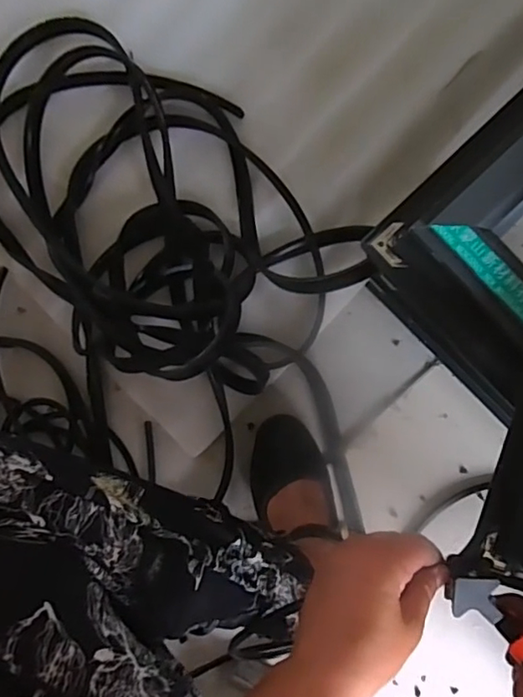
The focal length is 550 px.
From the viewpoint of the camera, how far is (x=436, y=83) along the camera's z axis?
66.8 cm

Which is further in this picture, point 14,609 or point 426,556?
point 426,556

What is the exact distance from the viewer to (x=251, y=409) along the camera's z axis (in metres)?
0.681

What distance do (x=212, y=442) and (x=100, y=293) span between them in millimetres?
219

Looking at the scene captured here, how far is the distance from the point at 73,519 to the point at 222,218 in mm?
437

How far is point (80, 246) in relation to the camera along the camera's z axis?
70.1cm

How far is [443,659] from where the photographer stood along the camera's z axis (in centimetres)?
64.0

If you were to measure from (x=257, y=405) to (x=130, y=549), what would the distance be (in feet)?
1.133

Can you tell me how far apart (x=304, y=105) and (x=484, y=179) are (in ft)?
1.152

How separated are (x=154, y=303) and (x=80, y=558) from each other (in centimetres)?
39.6

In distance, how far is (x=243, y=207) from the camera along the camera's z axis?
0.684 m

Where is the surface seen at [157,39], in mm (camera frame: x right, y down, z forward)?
(-123, -367, 699)

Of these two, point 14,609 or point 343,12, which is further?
point 343,12

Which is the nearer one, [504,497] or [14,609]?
[14,609]

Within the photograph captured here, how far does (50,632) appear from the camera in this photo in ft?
0.959

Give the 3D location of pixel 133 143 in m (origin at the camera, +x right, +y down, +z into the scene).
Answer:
(-0.155, -0.248, 0.706)

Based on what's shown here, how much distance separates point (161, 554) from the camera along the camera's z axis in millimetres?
372

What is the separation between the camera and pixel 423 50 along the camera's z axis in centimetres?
67.4

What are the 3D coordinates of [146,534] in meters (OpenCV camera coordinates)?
(-0.076, 0.124, 0.365)

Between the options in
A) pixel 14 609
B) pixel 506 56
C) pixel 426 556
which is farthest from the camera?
pixel 506 56

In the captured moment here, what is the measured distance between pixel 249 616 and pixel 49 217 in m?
0.511

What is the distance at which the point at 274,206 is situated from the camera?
677 millimetres

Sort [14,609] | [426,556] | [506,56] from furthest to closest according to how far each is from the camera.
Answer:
1. [506,56]
2. [426,556]
3. [14,609]
